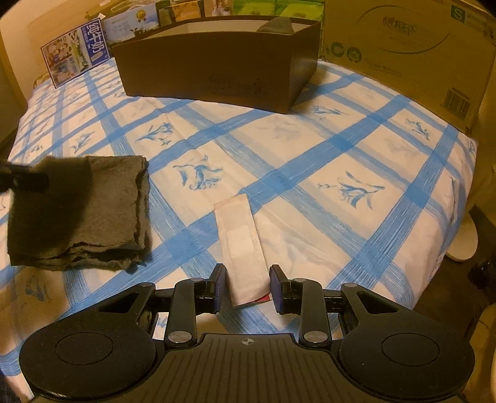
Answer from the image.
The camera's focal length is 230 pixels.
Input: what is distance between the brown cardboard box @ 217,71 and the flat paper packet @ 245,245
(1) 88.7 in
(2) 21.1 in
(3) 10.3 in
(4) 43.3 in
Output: (3)
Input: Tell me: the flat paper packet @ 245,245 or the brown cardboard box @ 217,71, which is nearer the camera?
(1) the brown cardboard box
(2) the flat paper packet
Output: (2)
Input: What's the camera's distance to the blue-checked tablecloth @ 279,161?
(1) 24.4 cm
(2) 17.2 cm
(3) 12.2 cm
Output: (1)
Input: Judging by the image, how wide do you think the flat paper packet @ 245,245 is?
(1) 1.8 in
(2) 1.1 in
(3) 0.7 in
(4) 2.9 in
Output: (2)
